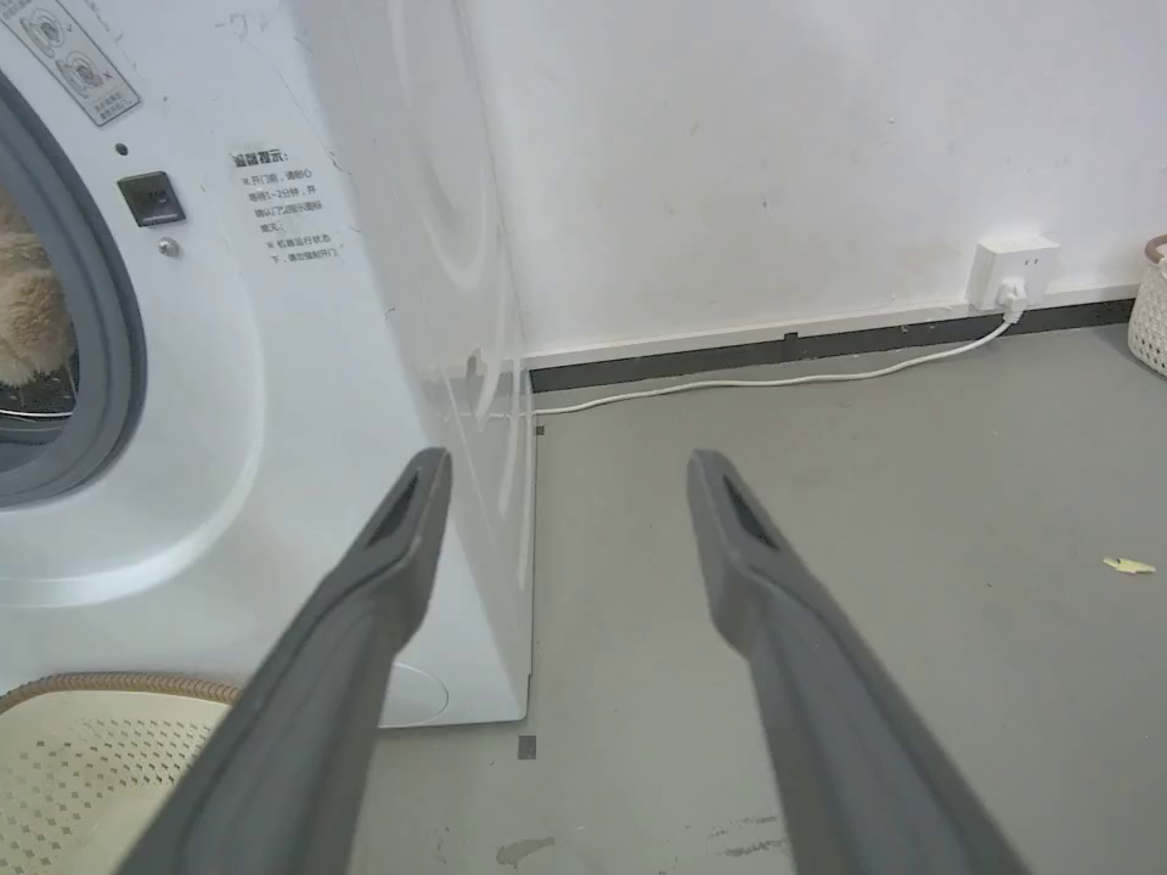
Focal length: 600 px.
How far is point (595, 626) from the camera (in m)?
0.61
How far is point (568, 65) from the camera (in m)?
0.67
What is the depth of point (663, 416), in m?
0.86
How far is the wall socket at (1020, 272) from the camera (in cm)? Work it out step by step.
True size ≈ 10.7 cm
Opposite edges: (971, 272), (1054, 272)
Size in the image = 1054 - 971 = 83 px
Distance = focal length × true size / size in the image = 600 × 10.7 / 83 = 77.3 cm
